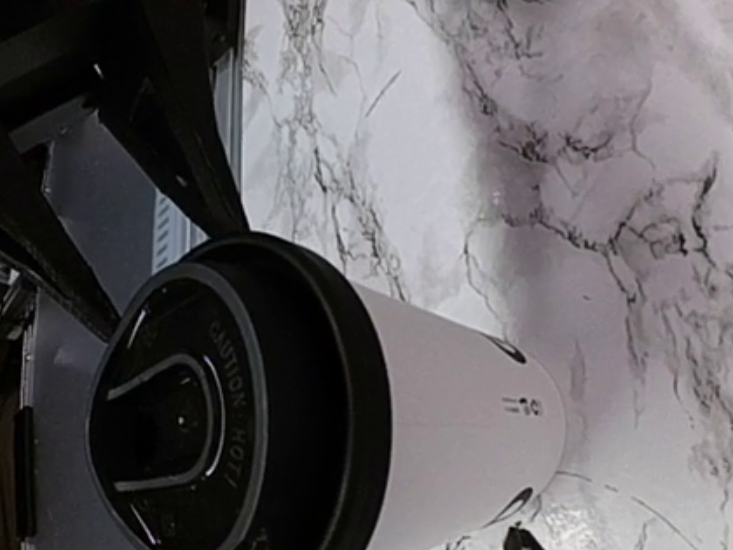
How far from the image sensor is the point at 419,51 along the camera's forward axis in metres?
0.274

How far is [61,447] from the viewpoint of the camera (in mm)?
544

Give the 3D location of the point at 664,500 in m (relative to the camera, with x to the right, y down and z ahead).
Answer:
(0.089, 0.068, 0.157)

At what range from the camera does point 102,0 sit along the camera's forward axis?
140 millimetres

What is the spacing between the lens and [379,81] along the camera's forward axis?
290 mm

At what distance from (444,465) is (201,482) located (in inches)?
2.03

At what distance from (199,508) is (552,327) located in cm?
13.3

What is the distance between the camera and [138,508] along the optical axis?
0.123 meters

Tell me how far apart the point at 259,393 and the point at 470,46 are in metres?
0.202

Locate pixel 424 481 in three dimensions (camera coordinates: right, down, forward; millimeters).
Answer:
(12, 43, 121)

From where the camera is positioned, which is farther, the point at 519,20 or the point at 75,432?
the point at 75,432

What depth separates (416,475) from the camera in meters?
0.118

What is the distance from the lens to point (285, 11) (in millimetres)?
378

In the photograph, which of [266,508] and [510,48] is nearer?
[266,508]

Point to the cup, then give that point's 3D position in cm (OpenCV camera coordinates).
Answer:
[412,425], at (0.9, 3.0, 11.8)

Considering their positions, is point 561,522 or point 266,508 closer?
point 266,508

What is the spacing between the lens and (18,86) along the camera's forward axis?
156 millimetres

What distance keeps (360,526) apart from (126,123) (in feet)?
0.476
